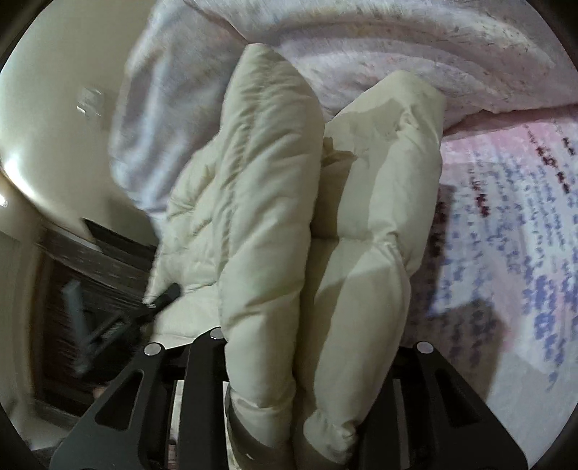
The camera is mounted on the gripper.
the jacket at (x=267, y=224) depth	7 cm
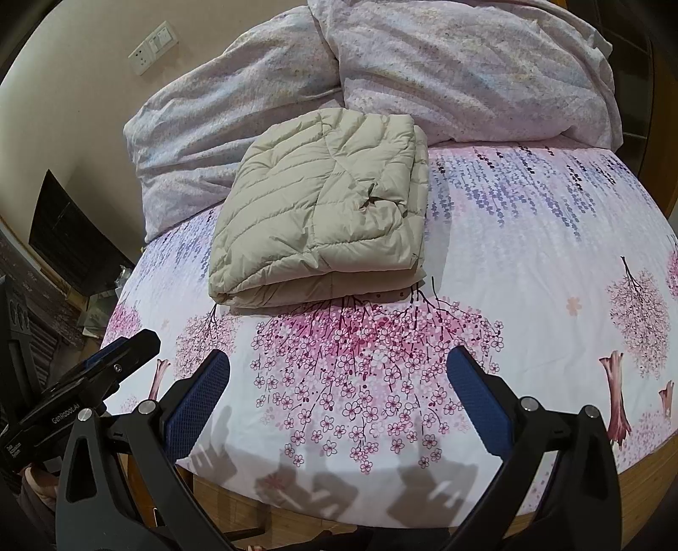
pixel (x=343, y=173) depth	27 cm
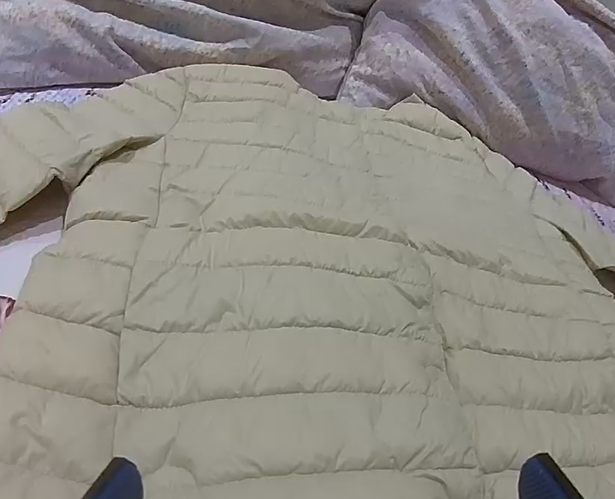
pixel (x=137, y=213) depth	32 cm
